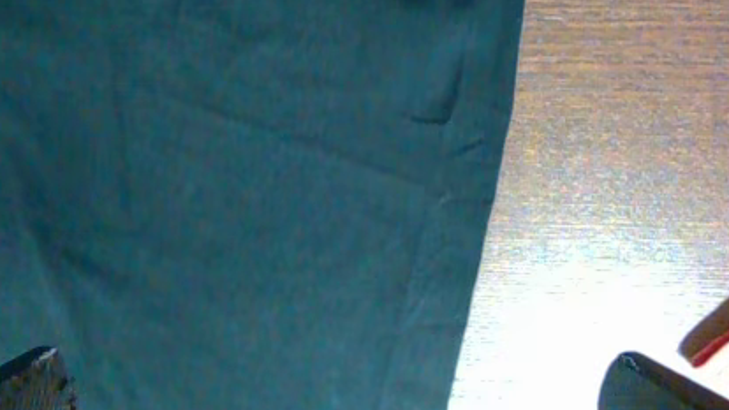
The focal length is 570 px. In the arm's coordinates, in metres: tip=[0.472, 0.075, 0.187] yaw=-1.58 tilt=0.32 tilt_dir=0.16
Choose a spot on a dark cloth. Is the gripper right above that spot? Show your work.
Dark cloth: at (147, 65)
Spot straight below the gripper: (358, 197)
Gap right in the image ≈ -0.106 m
Gap up in the image ≈ 0.065 m
Image right, in the arm's axes = (cos(yaw), sin(yaw)) = (cos(-1.58), sin(-1.58)) = (-0.009, -1.000)
Image up, in the arm's axes = (-sin(yaw), cos(yaw)) = (1.000, -0.009)
Move = gap right × image right + gap up × image up = -0.106 × (-0.009, -1.000) + 0.065 × (1.000, -0.009) = (0.066, 0.105) m
Goal = tip + move = (0.472, 0.075) + (0.066, 0.105) = (0.538, 0.180) m
Distance to move = √(0.066² + 0.105²) = 0.124 m
Lined up (within 0.02 m)? 0.124 ≥ 0.02, so no
